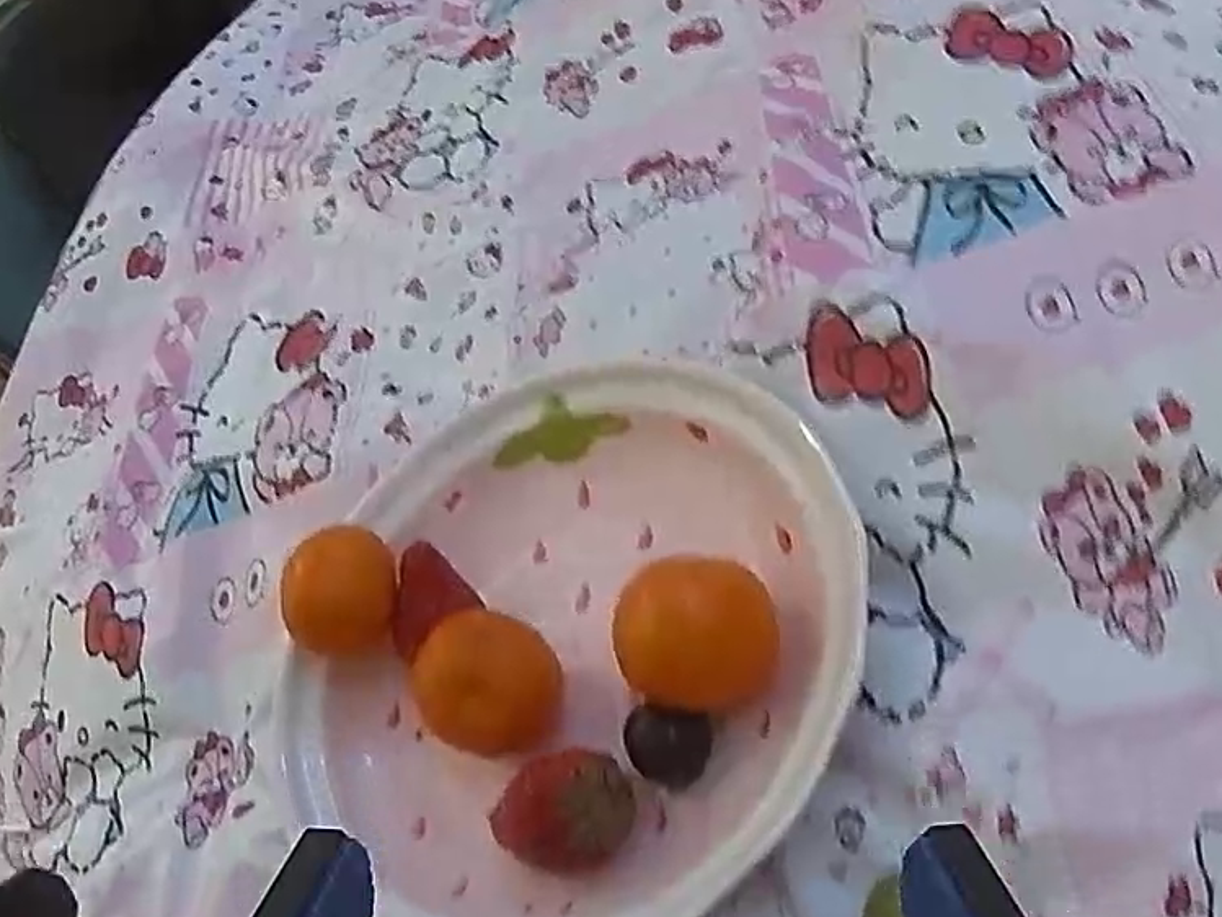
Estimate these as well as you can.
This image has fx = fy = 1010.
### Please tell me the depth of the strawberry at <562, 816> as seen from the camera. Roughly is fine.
26 cm

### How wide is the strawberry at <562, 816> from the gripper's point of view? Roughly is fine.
3 cm

